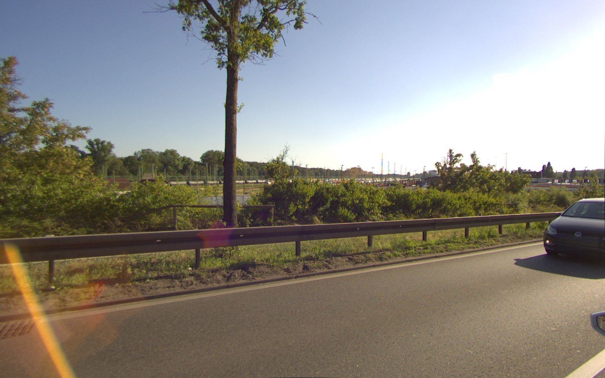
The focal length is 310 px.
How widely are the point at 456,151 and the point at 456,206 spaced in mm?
6406

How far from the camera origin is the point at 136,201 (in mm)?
8447

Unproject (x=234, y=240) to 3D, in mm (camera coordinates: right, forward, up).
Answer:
(-1215, 5374, -820)

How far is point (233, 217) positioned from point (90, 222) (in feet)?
14.9

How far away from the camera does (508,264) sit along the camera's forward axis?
6.56 metres

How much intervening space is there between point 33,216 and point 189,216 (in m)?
3.89

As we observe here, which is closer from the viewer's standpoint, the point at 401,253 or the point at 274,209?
the point at 401,253

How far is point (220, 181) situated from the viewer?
6125 millimetres

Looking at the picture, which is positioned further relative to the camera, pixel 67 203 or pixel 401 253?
pixel 67 203

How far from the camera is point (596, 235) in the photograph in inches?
290

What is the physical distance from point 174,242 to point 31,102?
7.35 metres

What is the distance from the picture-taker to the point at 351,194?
12.1 m

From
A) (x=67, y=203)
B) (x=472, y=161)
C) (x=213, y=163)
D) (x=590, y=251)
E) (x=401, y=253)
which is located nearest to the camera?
(x=213, y=163)

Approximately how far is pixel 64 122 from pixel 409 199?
1351 cm

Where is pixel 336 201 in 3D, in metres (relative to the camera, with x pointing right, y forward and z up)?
(1.21, 11.82, -0.38)

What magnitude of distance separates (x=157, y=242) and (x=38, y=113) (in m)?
7.36

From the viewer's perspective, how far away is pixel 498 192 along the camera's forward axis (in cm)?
2008

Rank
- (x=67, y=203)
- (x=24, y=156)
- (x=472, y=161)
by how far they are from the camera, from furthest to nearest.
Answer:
(x=472, y=161) → (x=24, y=156) → (x=67, y=203)

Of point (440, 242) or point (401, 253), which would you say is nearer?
point (401, 253)

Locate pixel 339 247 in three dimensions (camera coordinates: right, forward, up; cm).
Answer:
(81, 712, -124)

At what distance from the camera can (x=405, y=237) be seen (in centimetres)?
862

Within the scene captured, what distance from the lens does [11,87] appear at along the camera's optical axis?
9.73 m

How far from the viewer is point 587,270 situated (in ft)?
20.2
